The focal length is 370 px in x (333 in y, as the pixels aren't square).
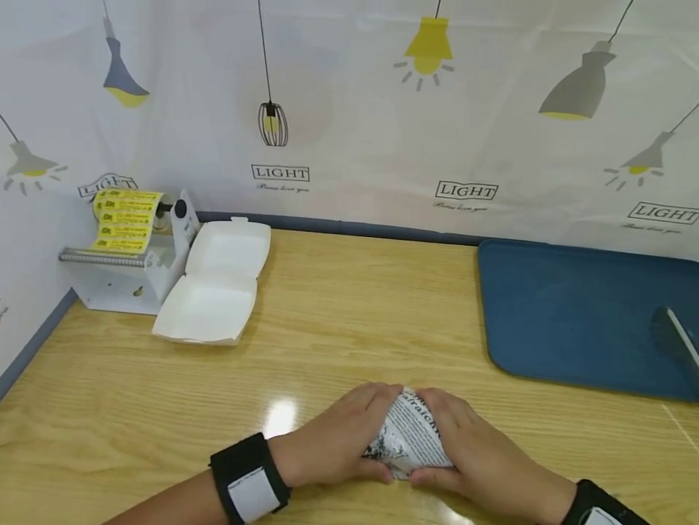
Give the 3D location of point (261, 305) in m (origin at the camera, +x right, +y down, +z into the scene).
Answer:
(-0.135, 0.072, 0.555)

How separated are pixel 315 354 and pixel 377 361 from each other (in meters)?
0.086

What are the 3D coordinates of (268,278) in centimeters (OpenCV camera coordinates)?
(-13.2, 2.9, 58.8)

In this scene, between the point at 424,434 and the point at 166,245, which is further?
the point at 166,245

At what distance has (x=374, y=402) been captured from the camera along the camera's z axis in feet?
1.343

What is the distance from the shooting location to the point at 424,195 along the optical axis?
0.592 metres

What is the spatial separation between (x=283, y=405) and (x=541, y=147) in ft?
1.671

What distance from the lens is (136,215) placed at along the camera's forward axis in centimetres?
51.0

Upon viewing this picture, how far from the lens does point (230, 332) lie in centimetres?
47.9

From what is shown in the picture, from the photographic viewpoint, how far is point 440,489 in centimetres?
37.3

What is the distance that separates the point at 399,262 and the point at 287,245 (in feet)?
0.645

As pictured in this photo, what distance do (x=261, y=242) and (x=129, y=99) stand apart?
0.895 feet

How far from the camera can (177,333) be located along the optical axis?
0.473 meters

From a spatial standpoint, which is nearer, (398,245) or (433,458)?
(433,458)

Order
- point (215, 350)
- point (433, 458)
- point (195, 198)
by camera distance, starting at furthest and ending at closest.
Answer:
point (195, 198) → point (215, 350) → point (433, 458)

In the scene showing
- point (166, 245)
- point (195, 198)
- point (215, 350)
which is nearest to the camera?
point (215, 350)

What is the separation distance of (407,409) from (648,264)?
495 mm

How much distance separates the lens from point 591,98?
44.6 cm

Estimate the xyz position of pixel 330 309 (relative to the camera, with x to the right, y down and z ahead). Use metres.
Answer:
(-0.030, 0.080, 0.552)

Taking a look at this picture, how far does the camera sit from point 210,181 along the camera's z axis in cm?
60.1

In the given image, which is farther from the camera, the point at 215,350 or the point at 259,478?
the point at 215,350

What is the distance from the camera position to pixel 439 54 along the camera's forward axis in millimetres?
417

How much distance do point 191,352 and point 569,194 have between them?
601 mm
